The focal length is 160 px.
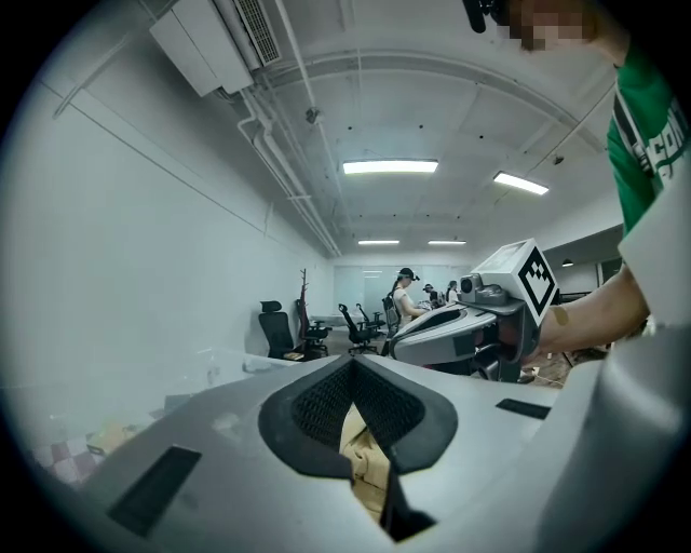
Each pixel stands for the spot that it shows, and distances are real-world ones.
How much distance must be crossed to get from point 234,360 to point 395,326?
1804mm

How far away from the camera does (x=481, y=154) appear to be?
6.574 ft

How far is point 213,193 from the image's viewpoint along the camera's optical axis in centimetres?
128.8

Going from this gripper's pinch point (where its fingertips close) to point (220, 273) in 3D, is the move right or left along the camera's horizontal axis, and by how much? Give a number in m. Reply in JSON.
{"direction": "left", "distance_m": 1.372}

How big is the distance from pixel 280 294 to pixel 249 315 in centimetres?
84.2

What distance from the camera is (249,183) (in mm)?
1837

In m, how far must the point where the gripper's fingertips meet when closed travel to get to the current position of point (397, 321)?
1.958

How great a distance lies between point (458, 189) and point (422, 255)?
8.421ft

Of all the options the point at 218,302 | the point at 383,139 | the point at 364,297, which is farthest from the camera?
the point at 364,297

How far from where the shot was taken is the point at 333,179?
3199 millimetres

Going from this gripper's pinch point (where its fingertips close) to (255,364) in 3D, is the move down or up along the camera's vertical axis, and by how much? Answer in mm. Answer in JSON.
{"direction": "down", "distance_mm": 198}

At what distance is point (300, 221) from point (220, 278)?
250.7 centimetres

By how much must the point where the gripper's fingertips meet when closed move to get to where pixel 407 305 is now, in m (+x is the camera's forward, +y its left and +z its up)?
(1.746, -0.685, -0.288)

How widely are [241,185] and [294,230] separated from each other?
1.636 m

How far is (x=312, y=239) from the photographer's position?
4402 mm

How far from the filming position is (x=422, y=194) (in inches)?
140.29

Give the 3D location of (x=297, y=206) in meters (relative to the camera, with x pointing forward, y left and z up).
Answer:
(2.629, 0.889, 1.202)

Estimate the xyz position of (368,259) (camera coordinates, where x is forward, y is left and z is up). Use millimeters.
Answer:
(5583, -682, 572)

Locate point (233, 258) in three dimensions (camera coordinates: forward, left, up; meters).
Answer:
(1.676, 1.346, 0.207)

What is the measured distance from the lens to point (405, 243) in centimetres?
545.5

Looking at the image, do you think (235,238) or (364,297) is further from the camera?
(364,297)

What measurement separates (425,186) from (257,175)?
335.3 cm

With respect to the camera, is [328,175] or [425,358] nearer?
[425,358]

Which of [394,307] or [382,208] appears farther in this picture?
[382,208]

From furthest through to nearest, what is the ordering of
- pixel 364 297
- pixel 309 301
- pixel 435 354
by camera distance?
pixel 364 297, pixel 309 301, pixel 435 354

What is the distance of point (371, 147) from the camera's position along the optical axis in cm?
226.5

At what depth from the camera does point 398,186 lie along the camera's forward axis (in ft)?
10.892
